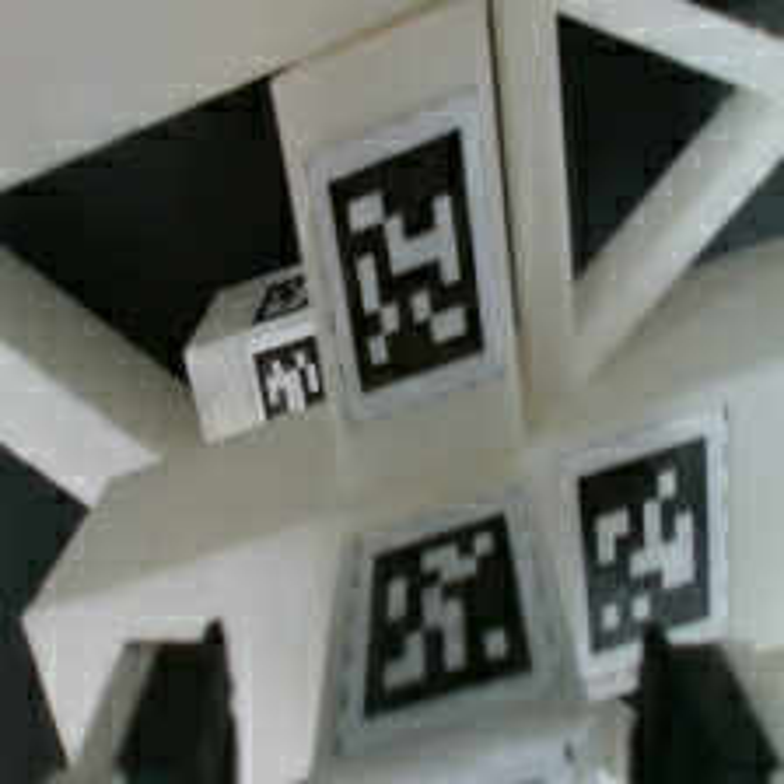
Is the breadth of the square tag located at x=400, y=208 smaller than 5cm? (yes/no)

Yes.

